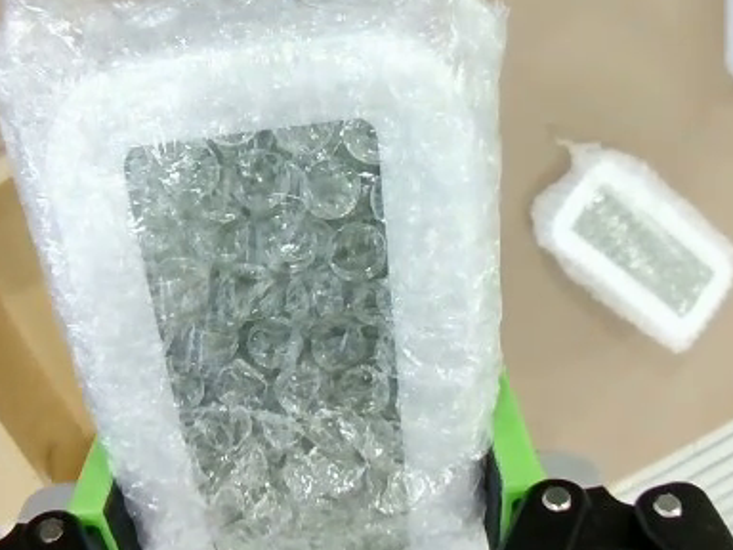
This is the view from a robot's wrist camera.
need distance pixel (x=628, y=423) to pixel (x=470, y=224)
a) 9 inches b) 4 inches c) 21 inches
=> c
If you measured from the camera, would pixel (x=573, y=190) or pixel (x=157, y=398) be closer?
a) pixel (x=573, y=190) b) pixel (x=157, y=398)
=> b
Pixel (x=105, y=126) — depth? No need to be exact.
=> 4 inches.
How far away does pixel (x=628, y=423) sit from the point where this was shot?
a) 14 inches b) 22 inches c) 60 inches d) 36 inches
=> b
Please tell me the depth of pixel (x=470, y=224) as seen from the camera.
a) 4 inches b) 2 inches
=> a
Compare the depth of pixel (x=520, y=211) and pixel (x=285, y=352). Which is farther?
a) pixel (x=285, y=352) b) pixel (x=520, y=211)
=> b
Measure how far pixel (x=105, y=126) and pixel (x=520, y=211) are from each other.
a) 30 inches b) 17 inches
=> b
